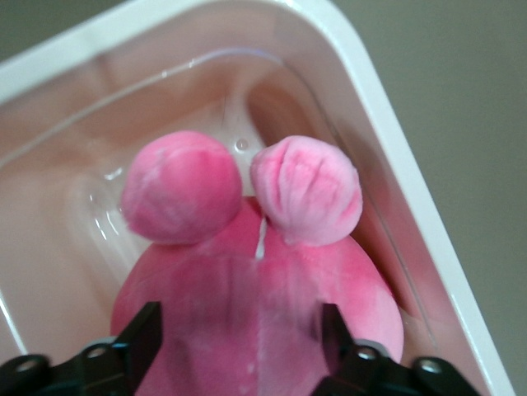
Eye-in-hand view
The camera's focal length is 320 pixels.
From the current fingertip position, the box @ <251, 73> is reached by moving 0.2 centimetres right, 14.1 centimetres up and 8.2 centimetres forward.
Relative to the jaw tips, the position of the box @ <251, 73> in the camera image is higher.
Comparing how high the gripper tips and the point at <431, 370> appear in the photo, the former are higher.
